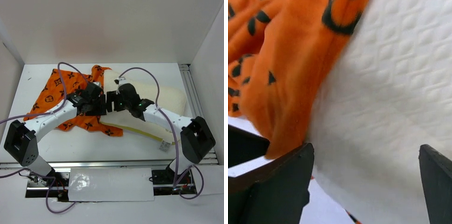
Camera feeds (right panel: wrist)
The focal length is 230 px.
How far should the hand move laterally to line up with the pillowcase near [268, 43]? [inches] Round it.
Roughly 3 in left for the pillowcase near [268, 43].
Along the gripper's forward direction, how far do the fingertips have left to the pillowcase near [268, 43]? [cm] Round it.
7 cm from the fingertips.
